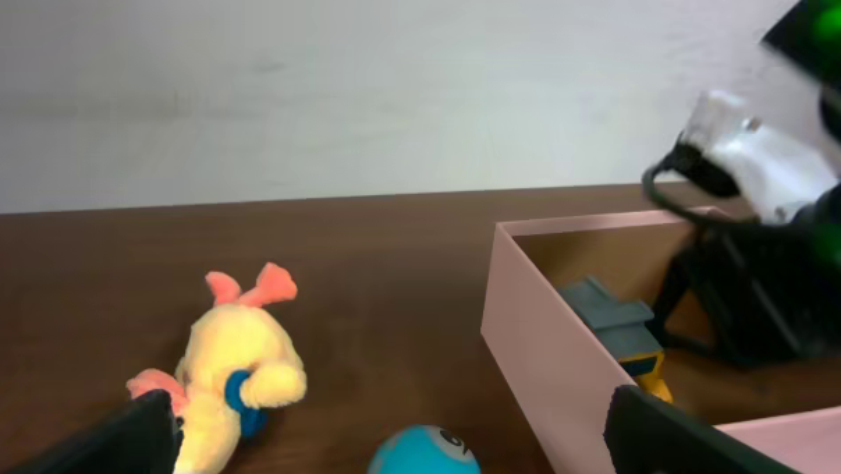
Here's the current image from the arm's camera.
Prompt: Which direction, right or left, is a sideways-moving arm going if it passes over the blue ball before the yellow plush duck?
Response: left

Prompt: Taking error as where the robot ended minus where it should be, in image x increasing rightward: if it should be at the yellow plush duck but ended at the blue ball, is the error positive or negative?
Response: positive

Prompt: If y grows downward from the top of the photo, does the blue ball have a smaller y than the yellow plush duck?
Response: no

